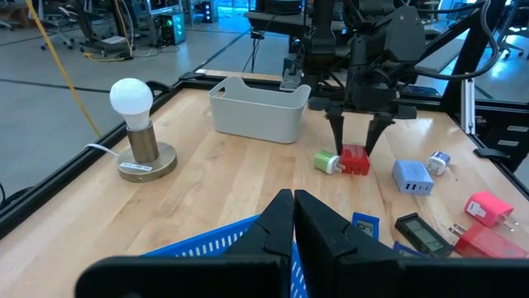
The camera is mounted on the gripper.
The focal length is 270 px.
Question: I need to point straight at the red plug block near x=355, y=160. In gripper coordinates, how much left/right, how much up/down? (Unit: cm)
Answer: Right: 14.1 centimetres, down: 11.5 centimetres.

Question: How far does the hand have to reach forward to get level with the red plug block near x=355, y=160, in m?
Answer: 0.330 metres.

